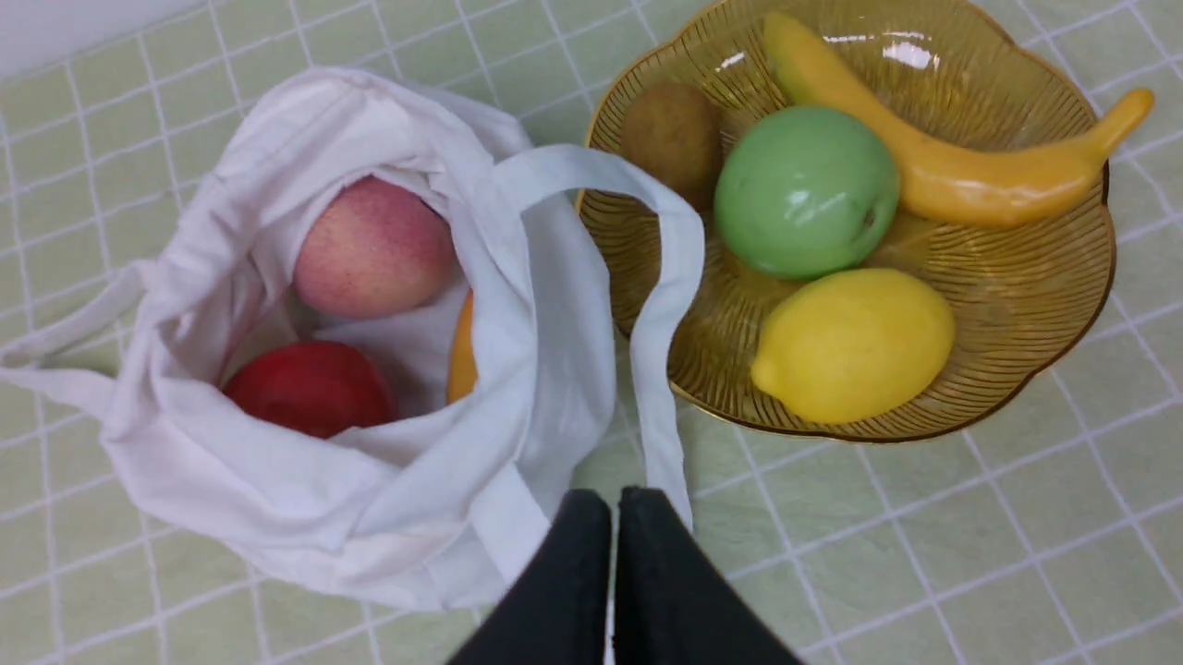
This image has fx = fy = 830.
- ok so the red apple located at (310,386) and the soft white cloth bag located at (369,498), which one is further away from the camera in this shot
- The red apple.
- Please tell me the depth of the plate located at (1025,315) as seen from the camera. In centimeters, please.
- ~39.0 centimeters.
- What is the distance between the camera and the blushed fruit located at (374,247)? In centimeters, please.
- ~37.4 centimeters.
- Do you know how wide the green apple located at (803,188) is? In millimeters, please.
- ~78 millimeters.
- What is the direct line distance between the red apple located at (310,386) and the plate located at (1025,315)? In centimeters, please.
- ~32.2 centimeters.
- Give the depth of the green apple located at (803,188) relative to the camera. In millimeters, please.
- ~355 millimeters.
